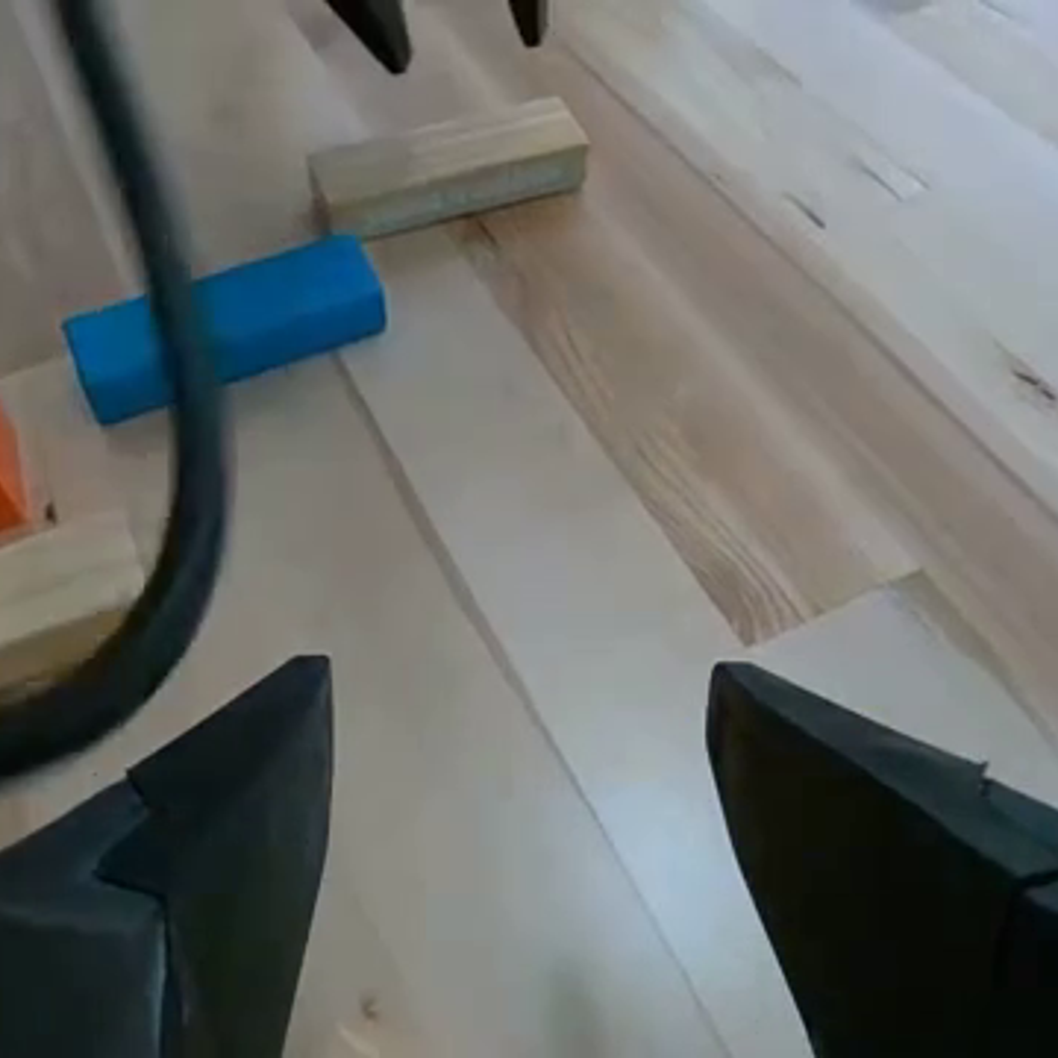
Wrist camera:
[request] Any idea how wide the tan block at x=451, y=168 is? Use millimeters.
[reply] 27 mm
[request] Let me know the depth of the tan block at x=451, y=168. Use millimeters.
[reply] 257 mm
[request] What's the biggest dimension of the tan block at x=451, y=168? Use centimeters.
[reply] 7.8 cm
